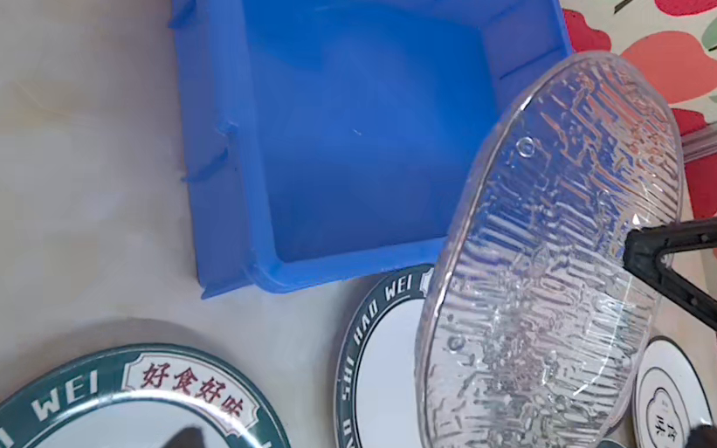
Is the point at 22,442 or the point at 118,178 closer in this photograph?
the point at 22,442

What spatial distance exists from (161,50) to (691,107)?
80.0cm

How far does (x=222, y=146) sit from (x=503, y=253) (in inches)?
7.03

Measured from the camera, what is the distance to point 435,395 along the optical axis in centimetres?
18.9

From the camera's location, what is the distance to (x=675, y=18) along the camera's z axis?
66.9 cm

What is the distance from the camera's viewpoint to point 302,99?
442 mm

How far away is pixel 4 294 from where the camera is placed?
1.059ft

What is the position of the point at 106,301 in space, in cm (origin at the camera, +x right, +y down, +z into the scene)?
(-13.0, 3.4, 34.7)

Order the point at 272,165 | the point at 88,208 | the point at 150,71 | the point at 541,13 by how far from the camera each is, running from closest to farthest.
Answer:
1. the point at 88,208
2. the point at 150,71
3. the point at 272,165
4. the point at 541,13

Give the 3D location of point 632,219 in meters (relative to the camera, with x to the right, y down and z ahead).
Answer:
(0.125, -0.002, 0.253)

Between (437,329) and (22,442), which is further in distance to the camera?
(22,442)

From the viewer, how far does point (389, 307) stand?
0.448m

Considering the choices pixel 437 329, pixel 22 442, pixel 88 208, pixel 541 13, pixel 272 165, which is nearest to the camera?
pixel 437 329

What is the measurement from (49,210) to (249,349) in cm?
13.3

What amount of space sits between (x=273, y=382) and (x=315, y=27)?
246mm

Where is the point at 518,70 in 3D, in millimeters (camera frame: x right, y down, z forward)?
(163, -146, 565)

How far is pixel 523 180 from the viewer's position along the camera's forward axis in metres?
0.210

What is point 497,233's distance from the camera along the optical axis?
20.1cm

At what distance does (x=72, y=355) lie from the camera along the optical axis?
33.4 centimetres

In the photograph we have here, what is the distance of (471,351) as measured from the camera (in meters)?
0.198

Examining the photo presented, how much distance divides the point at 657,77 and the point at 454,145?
0.444 metres

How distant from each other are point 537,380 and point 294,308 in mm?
216

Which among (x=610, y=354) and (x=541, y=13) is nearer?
(x=610, y=354)
